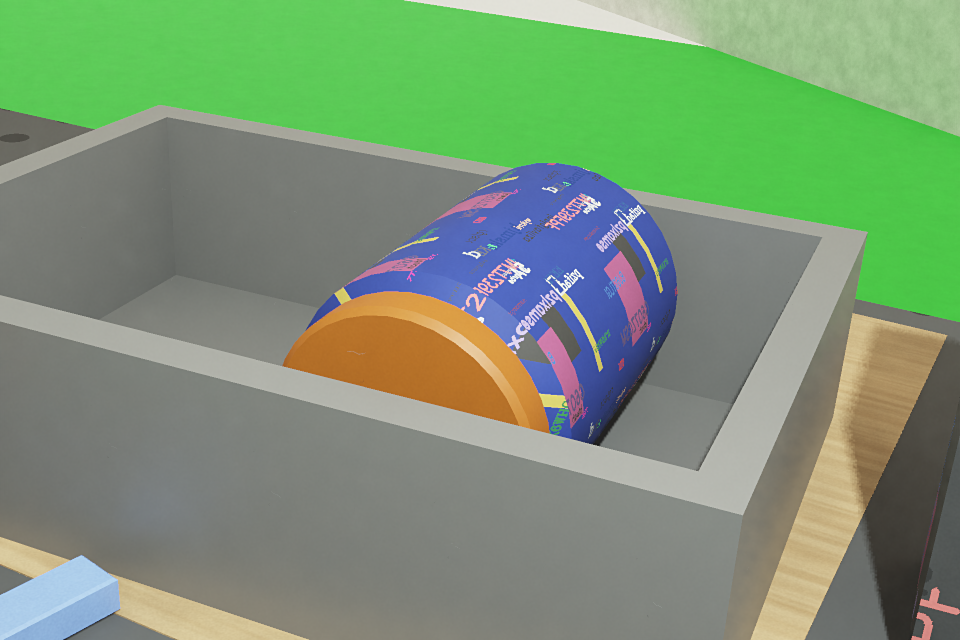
The distance from the camera to the spot at x=551, y=420 is 35.6 cm.
Going straight from the spot at x=483, y=477 to the spot at x=178, y=40 covers 461.6 cm.
Along the camera's viewing axis, the spot at x=803, y=607 is 37.9 cm out.
Comparing how far the spot at x=940, y=581 and the spot at x=178, y=40 are from the camera, the farther is the spot at x=178, y=40.
